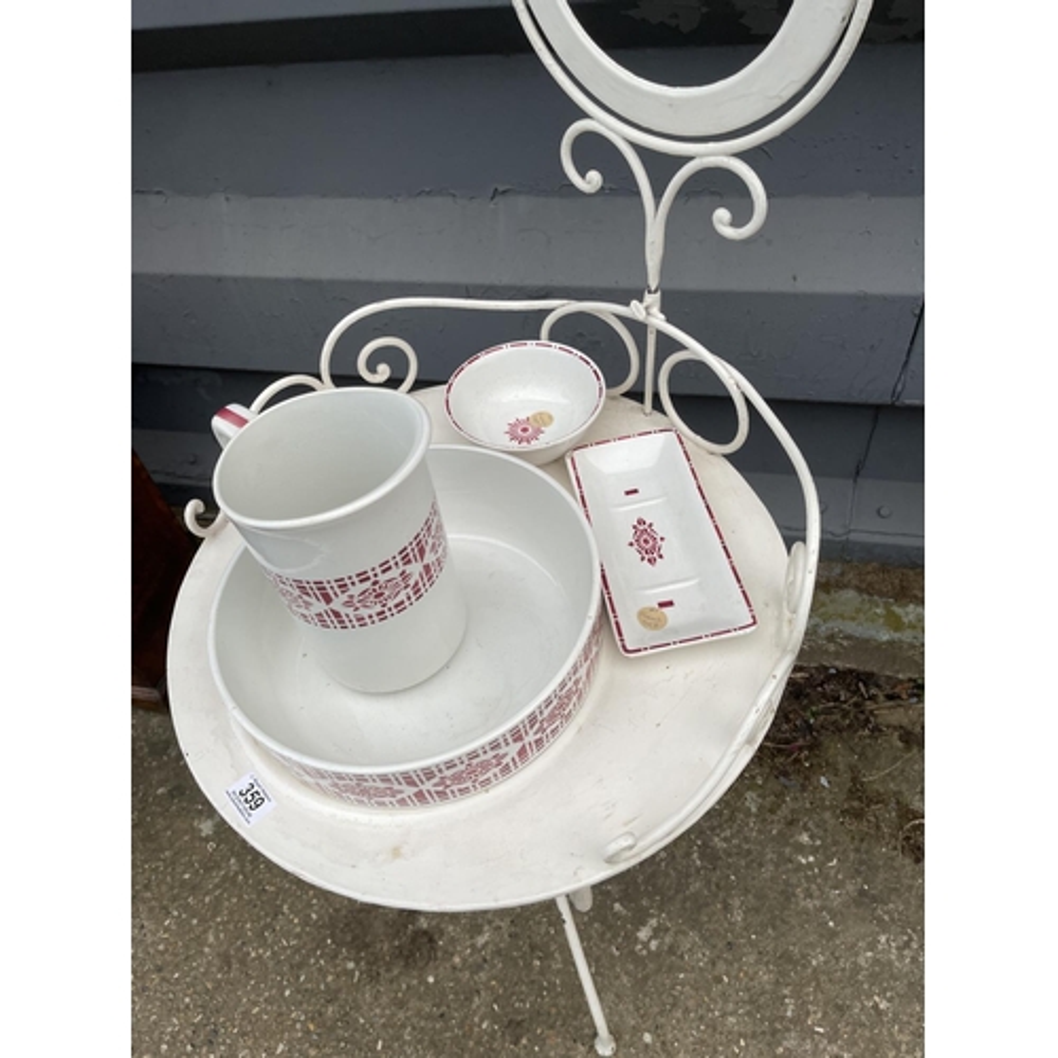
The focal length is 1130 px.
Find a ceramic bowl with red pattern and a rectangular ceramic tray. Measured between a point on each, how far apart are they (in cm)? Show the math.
Ceramic bowl with red pattern: pixel (466, 695), depth ≈ 92.4 cm
Rectangular ceramic tray: pixel (659, 544), depth ≈ 103.0 cm
Gap across the image ≈ 20.8 cm
Depth gap = 103.0 - 92.4 = 10.6 cm
Straight-line distance = √(gap across the image² + depth gap²) = √(20.8² + 10.6²) = 23.3 cm
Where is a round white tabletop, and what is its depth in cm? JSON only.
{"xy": [559, 794], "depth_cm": 86.6}
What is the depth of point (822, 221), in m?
1.296
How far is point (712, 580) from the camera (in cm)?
98.6
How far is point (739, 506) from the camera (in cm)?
103.1
